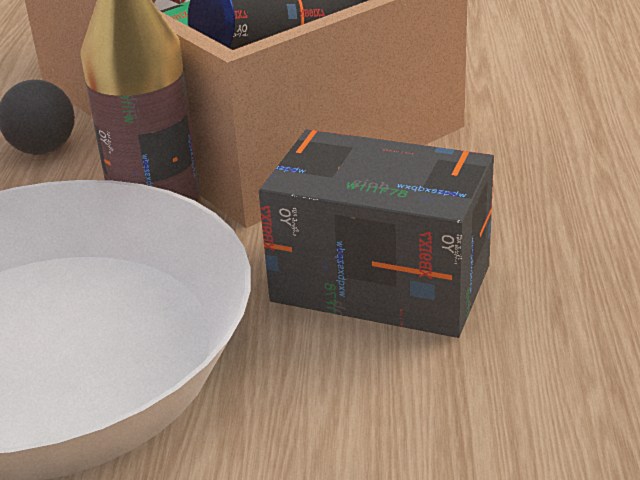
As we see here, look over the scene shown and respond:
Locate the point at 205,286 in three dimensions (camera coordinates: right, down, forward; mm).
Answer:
(-68, 28, 648)

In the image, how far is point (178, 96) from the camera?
2.208 ft

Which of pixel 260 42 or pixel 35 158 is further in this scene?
pixel 35 158

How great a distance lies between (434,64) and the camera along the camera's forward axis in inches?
30.20

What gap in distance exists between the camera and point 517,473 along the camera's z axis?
20.91 inches

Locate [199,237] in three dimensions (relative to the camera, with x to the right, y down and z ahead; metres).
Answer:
(-0.073, -0.002, 0.659)

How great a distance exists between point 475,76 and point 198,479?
466mm

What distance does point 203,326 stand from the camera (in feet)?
2.07

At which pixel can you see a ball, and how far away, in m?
(36, 117), 0.780 m

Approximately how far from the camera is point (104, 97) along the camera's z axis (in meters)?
0.66

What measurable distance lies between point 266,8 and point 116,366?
273mm

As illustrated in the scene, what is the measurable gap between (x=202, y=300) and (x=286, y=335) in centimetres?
5.8

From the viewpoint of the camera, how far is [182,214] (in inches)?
26.34

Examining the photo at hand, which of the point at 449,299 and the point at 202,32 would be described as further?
the point at 202,32

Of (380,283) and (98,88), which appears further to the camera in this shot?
(98,88)

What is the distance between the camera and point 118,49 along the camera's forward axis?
25.26 inches

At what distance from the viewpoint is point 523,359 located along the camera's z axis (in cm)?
59.9

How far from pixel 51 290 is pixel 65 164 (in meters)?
0.16
